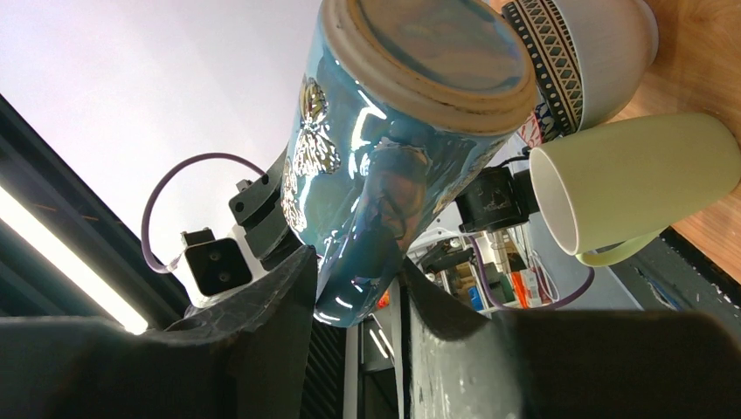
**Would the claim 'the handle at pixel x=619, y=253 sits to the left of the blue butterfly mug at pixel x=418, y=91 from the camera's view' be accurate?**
no

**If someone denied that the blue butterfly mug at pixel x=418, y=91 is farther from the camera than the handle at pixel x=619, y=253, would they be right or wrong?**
right

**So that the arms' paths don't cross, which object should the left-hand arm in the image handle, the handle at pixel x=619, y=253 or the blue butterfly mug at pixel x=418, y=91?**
the blue butterfly mug

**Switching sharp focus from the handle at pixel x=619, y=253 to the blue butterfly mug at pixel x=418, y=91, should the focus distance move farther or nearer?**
nearer

